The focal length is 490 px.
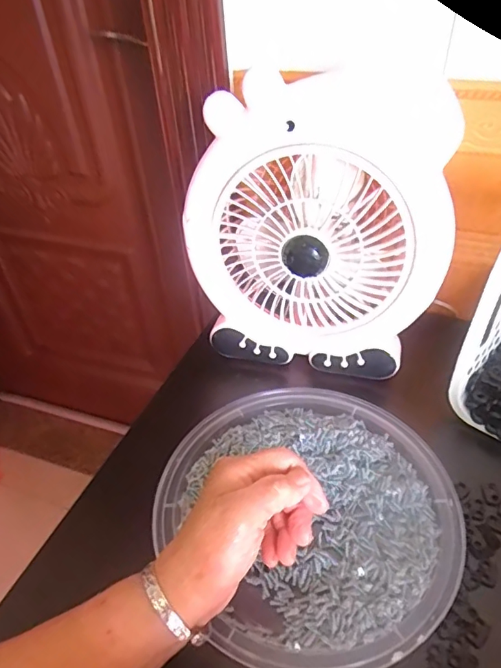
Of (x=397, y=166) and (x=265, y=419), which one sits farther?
(x=265, y=419)

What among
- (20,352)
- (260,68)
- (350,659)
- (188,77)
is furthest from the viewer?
(20,352)

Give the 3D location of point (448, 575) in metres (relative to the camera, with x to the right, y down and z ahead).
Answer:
(0.140, 0.171, 0.345)

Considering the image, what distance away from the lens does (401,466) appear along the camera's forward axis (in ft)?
1.368

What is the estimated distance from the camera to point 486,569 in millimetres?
358

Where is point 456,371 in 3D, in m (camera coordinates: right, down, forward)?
(0.189, 0.034, 0.445)

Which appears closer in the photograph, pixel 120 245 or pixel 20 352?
pixel 120 245

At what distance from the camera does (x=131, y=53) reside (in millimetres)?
681

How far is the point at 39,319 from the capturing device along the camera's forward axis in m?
1.155

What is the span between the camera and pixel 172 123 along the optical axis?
0.548 meters

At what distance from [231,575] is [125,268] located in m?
0.824

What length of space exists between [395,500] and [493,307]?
0.181 meters

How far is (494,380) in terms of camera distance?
0.446 metres

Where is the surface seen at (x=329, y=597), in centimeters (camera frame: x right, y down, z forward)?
(5.6, 18.6, 34.3)

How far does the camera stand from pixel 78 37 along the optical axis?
0.697 metres

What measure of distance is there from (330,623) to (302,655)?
27 millimetres

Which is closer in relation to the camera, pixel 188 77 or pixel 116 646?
pixel 116 646

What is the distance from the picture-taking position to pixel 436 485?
0.400m

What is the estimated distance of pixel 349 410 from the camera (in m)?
0.460

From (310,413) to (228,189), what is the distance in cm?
22.1

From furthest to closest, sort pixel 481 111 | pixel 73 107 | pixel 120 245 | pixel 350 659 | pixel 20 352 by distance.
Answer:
1. pixel 20 352
2. pixel 120 245
3. pixel 73 107
4. pixel 481 111
5. pixel 350 659

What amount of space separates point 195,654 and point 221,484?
0.426 ft

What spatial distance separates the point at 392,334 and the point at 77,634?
13.93 inches
